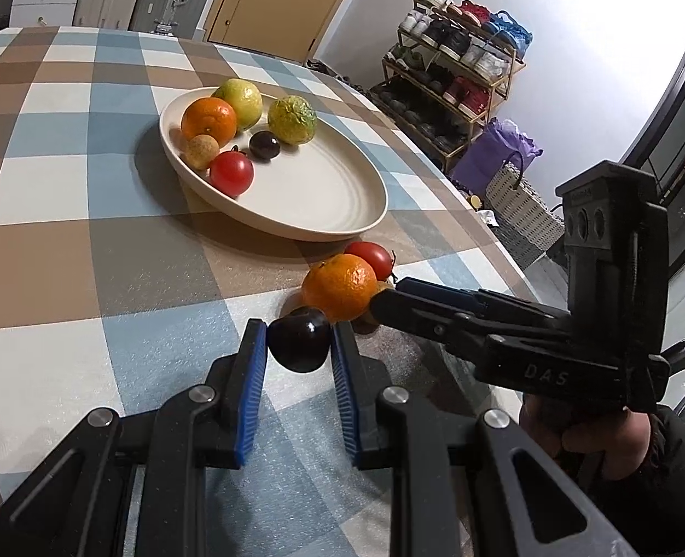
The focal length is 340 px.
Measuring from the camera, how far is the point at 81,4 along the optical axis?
772 mm

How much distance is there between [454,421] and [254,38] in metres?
2.727

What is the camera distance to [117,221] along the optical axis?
0.159 metres

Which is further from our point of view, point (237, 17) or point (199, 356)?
point (237, 17)

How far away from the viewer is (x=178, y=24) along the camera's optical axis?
1.177 meters

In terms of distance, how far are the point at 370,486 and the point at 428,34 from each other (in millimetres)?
1901

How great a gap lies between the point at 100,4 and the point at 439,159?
190.6cm

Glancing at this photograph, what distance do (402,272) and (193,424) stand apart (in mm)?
225

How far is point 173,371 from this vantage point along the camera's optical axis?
133mm

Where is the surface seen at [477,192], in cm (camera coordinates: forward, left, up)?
(143.6, -63.4, 37.8)

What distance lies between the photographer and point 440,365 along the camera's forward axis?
22.9 cm

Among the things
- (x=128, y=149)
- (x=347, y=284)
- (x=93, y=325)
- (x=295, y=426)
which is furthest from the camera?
(x=128, y=149)

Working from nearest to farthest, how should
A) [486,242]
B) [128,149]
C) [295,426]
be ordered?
[295,426]
[128,149]
[486,242]

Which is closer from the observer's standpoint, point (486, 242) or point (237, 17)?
point (486, 242)

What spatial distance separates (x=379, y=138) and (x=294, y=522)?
0.482 m

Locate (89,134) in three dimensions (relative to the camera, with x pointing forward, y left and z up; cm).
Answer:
(18.1, 18.7, 10.4)

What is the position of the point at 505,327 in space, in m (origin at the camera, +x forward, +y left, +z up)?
(0.146, -0.078, -0.025)

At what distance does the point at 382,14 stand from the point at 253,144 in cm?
251.8

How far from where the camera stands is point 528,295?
40.0 cm

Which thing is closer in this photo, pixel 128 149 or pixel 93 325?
pixel 93 325

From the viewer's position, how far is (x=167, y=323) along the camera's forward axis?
0.474ft

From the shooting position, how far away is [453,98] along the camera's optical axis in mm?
1483

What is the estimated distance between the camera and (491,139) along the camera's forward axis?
53.30 inches
